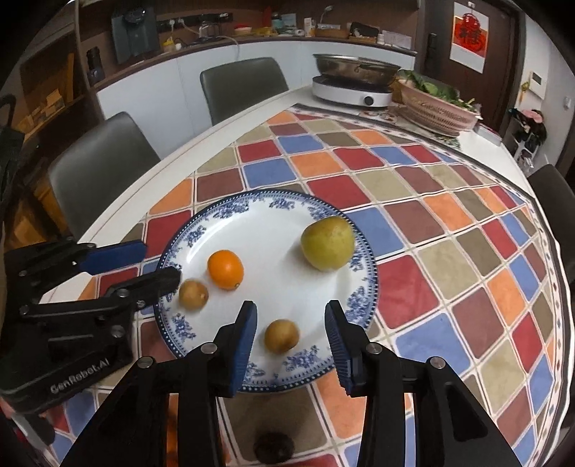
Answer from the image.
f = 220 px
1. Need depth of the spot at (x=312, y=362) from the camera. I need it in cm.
15.0 cm
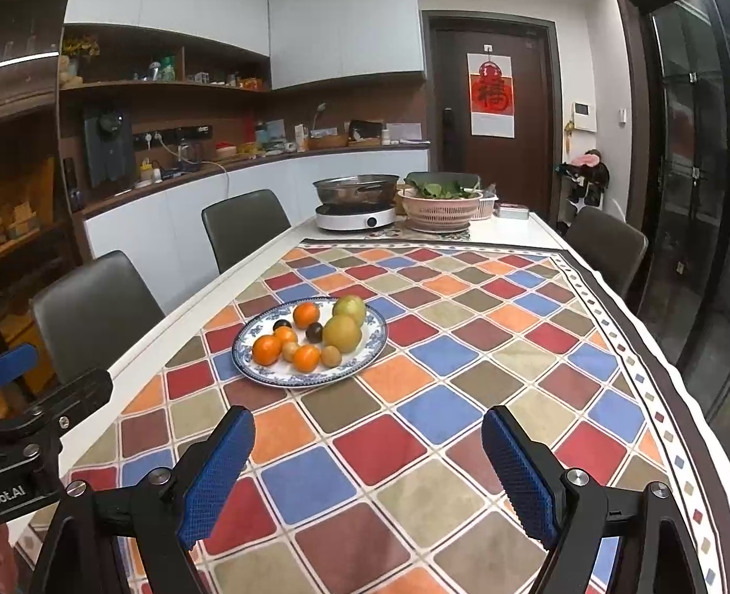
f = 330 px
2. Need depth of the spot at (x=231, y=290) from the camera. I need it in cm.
64.0 cm
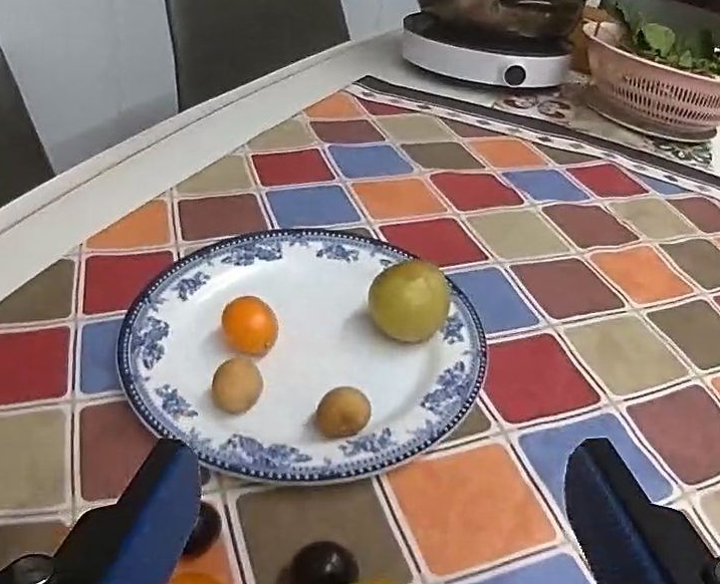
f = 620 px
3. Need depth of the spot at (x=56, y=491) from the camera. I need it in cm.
27.5 cm
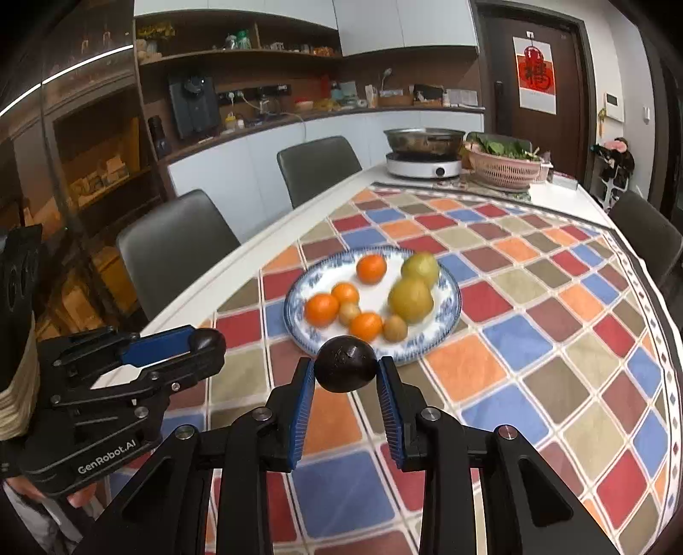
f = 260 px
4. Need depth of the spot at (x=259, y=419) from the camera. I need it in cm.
7.4 cm
